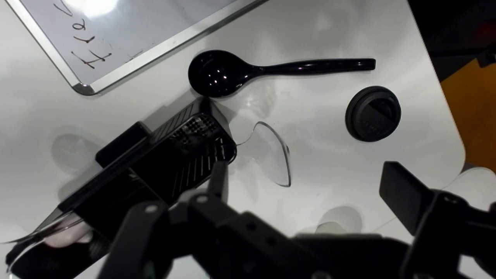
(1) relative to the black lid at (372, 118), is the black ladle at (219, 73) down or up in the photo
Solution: up
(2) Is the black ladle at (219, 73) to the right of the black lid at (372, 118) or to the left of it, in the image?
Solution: left
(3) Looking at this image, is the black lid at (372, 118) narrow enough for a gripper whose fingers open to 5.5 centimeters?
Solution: no
